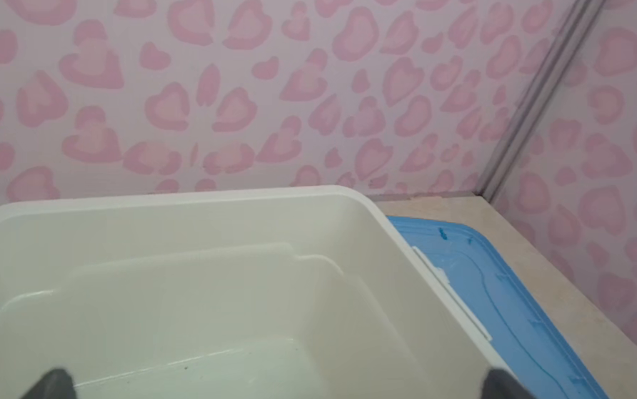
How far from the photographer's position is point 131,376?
0.438 meters

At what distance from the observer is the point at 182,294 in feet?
1.384

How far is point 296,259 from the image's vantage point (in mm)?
471

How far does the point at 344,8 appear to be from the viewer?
1.977ft

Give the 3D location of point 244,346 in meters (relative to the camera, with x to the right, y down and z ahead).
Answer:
(-0.077, 0.134, 0.499)

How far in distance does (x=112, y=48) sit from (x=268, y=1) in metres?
0.189

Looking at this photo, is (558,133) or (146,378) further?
(558,133)

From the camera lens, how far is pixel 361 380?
1.500ft

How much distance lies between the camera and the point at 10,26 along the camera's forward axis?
0.432 metres

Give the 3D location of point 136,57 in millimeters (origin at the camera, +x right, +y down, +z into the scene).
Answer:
(-210, -151, 512)

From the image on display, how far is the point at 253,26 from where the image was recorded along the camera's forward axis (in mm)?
559

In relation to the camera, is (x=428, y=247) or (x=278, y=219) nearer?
(x=278, y=219)

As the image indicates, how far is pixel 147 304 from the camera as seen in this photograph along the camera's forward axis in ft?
1.334

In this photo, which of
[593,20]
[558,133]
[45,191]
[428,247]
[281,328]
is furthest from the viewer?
[558,133]

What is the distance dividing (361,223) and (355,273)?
44 mm

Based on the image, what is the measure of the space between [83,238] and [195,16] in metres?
0.285

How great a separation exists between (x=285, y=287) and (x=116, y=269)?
0.554ft

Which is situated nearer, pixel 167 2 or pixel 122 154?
pixel 167 2

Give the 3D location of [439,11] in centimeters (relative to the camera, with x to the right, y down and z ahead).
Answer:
(17.2, -25.5, 68.0)

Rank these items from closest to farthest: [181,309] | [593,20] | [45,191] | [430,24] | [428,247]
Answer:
[181,309], [45,191], [430,24], [428,247], [593,20]

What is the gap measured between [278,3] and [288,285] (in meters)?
0.308

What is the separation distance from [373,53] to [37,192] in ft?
1.547

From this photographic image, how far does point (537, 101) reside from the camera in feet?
2.857
